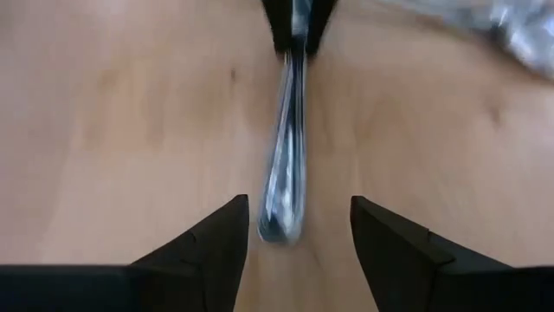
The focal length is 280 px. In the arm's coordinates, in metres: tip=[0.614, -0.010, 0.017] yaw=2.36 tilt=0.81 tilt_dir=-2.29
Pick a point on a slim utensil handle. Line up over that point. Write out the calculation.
Slim utensil handle: at (286, 165)
Spot straight below the gripper: (305, 213)
Gap right in the image ≈ -0.008 m
Gap up in the image ≈ 0.021 m
Image right, in the arm's axes = (cos(yaw), sin(yaw)) = (cos(2.36), sin(2.36)) = (-0.710, 0.704)
Image up, in the arm's axes = (-sin(yaw), cos(yaw)) = (-0.704, -0.710)
Move = gap right × image right + gap up × image up = -0.008 × (-0.710, 0.704) + 0.021 × (-0.704, -0.710) = (-0.009, -0.021) m
Goal = tip + move = (0.614, -0.010) + (-0.009, -0.021) = (0.605, -0.031) m
Length of the move = √((-0.009)² + (-0.021)²) = 0.023 m
Already lined up (within 0.02 m)? 0.023 ≥ 0.02, so no
